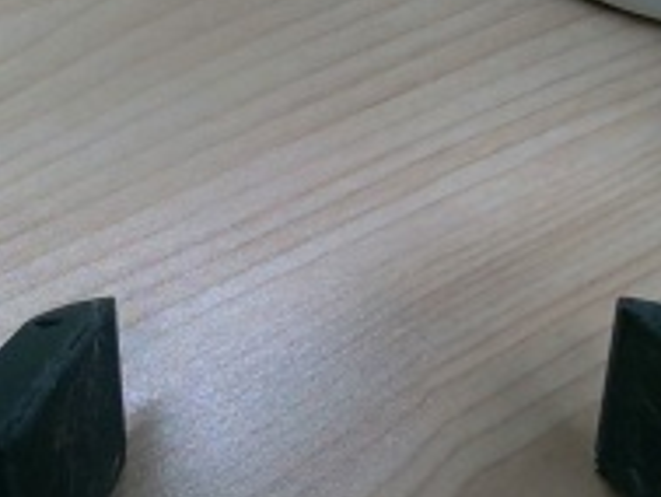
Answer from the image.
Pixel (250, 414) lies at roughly 10.9 centimetres from the camera.
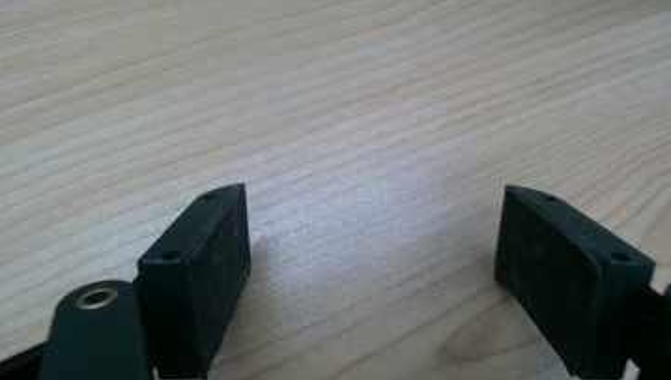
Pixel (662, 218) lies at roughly 11.7 centimetres from the camera.
